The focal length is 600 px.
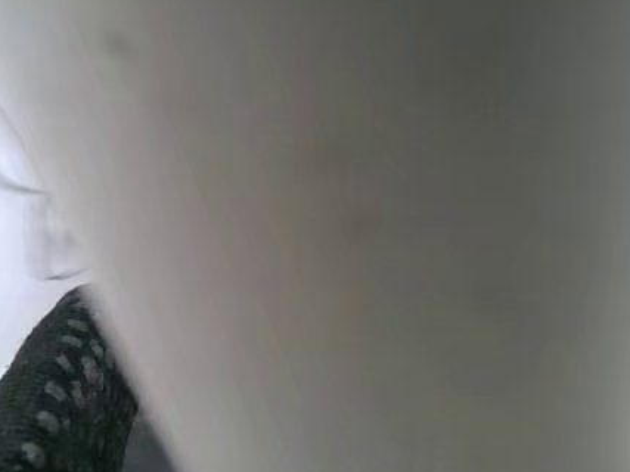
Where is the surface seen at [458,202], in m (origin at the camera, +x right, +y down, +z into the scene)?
(0.011, -0.002, 0.046)

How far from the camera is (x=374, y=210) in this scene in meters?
0.046

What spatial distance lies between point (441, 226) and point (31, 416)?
45mm

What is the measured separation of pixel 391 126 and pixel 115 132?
0.073ft

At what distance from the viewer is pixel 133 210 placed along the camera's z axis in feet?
0.171

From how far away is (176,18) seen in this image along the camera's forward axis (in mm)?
42

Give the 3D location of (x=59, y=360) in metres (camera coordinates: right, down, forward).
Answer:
(-0.029, 0.014, 0.065)

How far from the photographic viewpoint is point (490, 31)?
41mm

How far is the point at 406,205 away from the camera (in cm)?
4.6

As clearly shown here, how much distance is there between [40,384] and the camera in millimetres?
61

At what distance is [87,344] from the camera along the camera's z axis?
0.068m

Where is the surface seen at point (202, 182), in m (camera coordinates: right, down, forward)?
(-0.009, -0.004, 0.047)

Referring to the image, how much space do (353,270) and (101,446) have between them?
3.8 centimetres

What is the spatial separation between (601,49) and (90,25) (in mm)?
37

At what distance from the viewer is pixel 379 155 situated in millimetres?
44

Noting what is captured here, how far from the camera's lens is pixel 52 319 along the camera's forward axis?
0.073m

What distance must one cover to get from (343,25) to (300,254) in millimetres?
18
